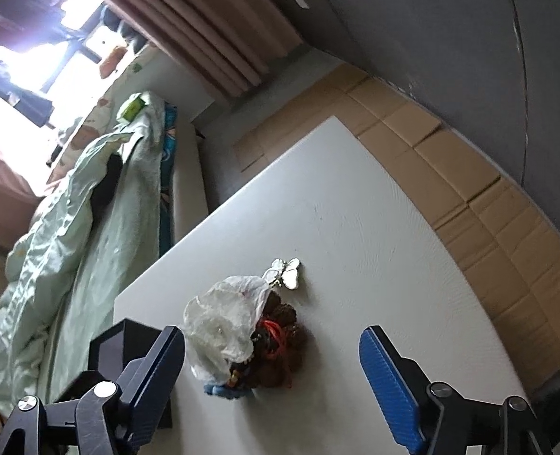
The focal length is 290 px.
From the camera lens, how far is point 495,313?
44.8 centimetres

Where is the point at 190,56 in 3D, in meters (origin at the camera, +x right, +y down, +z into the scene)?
(-0.442, -0.889, 1.271)

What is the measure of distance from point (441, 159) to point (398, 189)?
0.60 metres

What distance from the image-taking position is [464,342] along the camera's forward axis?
0.14m

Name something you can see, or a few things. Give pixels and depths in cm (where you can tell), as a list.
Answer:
- silver butterfly clip (286, 273): 24.1 cm
- box (122, 346)

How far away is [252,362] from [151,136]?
3.373ft

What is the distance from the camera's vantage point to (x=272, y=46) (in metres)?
1.37

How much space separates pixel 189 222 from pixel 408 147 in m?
0.68

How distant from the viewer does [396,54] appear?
705 millimetres

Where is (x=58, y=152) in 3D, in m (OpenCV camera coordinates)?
(-1.712, -0.635, 1.768)

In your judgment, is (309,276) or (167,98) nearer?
(309,276)

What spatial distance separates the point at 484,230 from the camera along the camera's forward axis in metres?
0.54

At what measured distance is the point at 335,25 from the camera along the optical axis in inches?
36.02

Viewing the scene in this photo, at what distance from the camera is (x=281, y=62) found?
4.901 feet

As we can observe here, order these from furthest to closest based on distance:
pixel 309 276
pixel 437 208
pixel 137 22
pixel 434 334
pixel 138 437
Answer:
pixel 137 22
pixel 437 208
pixel 309 276
pixel 434 334
pixel 138 437

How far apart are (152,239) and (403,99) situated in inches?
34.64

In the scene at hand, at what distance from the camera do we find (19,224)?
150.0 centimetres

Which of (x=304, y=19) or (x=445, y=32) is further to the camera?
(x=304, y=19)
